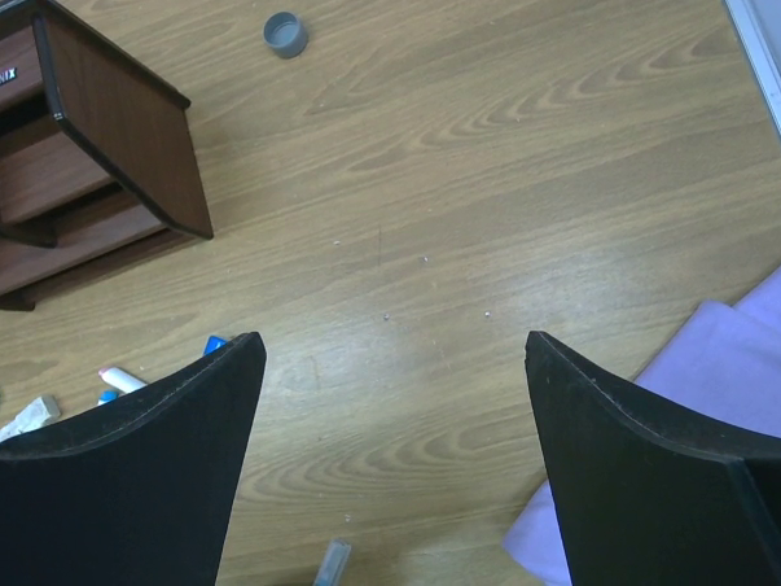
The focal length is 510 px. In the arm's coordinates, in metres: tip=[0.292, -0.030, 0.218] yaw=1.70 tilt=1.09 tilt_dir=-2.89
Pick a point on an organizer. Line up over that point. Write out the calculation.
Organizer: at (96, 171)
Spot straight below the gripper: (474, 366)
Gap right in the image ≈ -0.234 m
Gap up in the image ≈ 0.126 m
Image right, in the arm's axes = (cos(yaw), sin(yaw)) = (cos(1.70), sin(1.70)) = (-0.129, 0.992)
Image up, in the arm's axes = (-sin(yaw), cos(yaw)) = (-0.992, -0.129)
Move = gap right × image right + gap up × image up = -0.234 × (-0.129, 0.992) + 0.126 × (-0.992, -0.129) = (-0.095, -0.248) m
New position = tip + move = (0.292, -0.030) + (-0.095, -0.248) = (0.197, -0.278) m
Distance to move = √((-0.095)² + (-0.248)²) = 0.266 m
Already lined up (within 0.02 m)? 0.266 ≥ 0.02, so no
